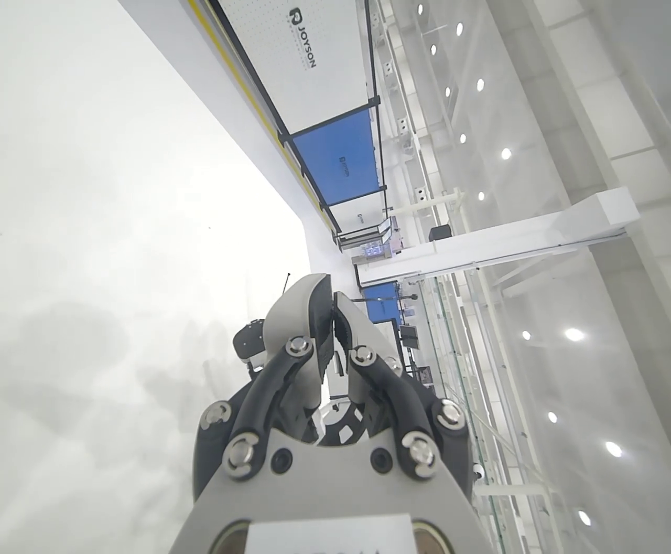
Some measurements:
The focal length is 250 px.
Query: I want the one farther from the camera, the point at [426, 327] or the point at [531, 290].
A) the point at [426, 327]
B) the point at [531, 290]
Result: A)
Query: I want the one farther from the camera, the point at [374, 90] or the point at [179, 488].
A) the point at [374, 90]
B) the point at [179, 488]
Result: A)
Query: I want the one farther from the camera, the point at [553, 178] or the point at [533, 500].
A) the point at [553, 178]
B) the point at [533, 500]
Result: B)
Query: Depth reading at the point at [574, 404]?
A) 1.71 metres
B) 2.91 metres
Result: B)
